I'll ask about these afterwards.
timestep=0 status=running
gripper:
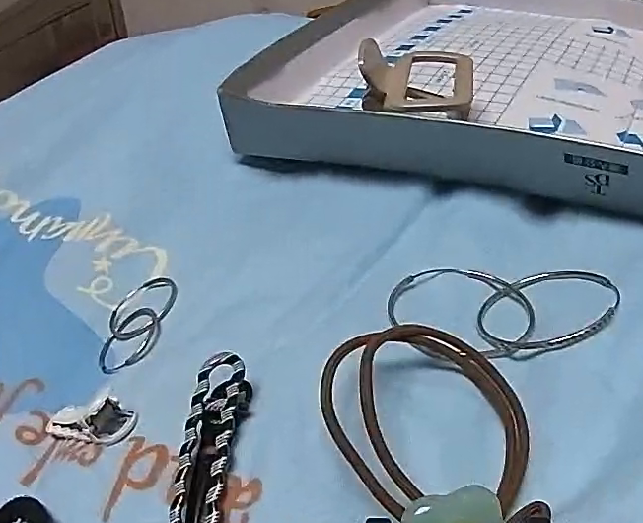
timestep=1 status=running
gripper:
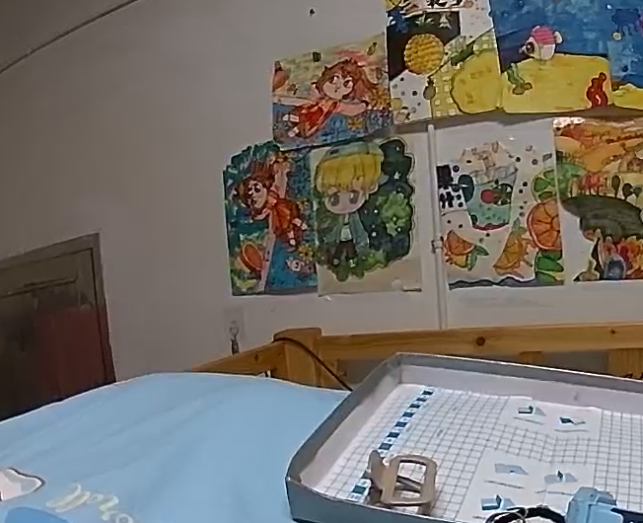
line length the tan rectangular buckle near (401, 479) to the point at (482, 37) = 1167 mm
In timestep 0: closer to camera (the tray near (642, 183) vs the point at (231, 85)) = the tray near (642, 183)
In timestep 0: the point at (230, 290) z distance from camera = 224 mm
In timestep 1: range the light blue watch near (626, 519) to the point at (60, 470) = 460 mm
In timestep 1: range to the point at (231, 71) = 1596 mm
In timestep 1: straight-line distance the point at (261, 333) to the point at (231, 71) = 706 mm
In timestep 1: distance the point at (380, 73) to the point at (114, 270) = 945 mm
